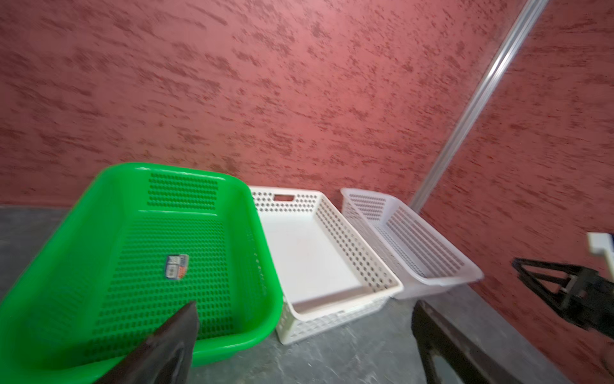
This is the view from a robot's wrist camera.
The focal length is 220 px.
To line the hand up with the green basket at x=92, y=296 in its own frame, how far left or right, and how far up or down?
29 centimetres to the left and 17 centimetres down
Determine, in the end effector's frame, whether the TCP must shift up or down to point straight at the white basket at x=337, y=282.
down
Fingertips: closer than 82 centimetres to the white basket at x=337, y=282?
yes
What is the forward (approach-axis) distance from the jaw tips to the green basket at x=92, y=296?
about 14 centimetres
